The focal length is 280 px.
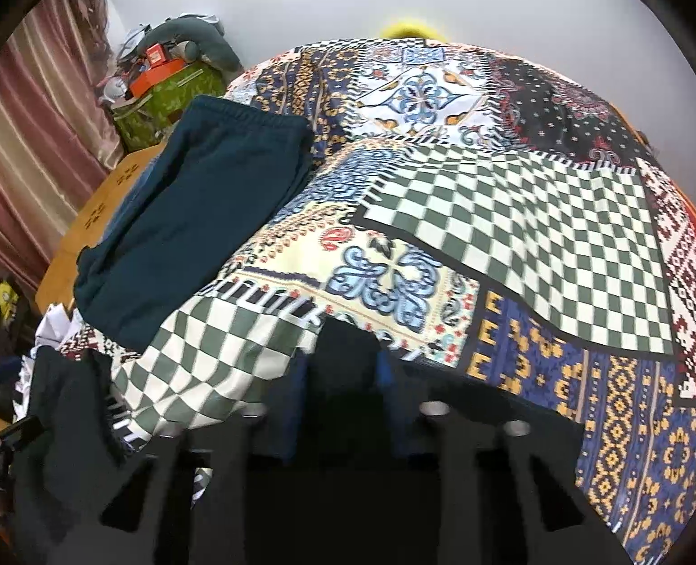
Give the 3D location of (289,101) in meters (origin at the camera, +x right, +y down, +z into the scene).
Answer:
(-0.087, -0.281, 0.357)

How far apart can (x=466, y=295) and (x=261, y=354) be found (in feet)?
0.329

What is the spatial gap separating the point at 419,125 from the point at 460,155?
0.288 ft

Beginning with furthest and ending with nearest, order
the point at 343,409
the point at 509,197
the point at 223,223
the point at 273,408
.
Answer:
the point at 223,223, the point at 509,197, the point at 343,409, the point at 273,408

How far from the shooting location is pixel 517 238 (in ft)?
0.522

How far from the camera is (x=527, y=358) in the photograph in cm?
12.4

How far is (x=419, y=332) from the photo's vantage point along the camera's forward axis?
11.9cm

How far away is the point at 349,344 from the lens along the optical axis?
0.114 meters

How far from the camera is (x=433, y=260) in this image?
135 mm

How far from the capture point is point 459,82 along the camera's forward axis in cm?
27.9

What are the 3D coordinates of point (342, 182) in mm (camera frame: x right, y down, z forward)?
(-3, -67, 179)

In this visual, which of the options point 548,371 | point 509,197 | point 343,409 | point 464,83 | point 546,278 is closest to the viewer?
point 343,409

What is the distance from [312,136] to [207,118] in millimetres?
135

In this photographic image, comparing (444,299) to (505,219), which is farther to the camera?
(505,219)

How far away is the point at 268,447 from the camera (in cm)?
6.4

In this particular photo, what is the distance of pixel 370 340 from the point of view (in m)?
0.116

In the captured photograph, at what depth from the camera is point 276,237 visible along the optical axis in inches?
6.08

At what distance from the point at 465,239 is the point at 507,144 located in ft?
0.624

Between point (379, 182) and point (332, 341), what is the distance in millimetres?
107

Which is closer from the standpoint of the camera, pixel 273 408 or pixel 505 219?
pixel 273 408

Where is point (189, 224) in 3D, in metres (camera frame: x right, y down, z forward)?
(-0.159, -0.060, 0.244)

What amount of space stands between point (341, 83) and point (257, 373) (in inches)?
15.81

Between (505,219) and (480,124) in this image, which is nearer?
(505,219)
